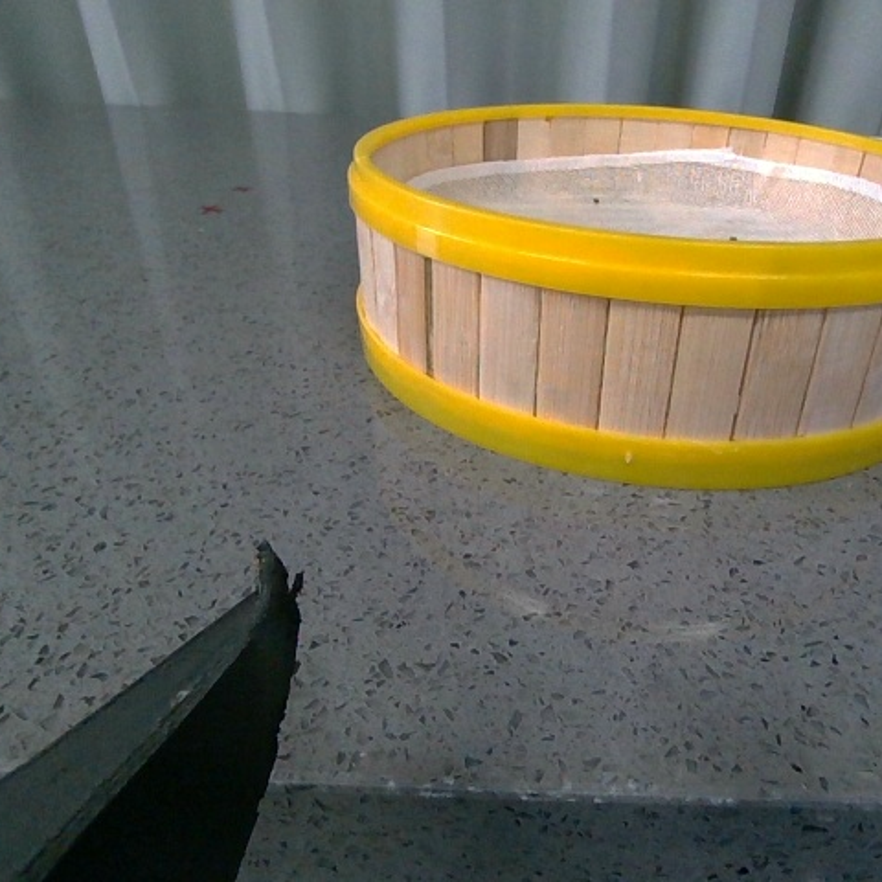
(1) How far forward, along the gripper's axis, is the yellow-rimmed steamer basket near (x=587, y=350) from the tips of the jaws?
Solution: roughly 3.7 in
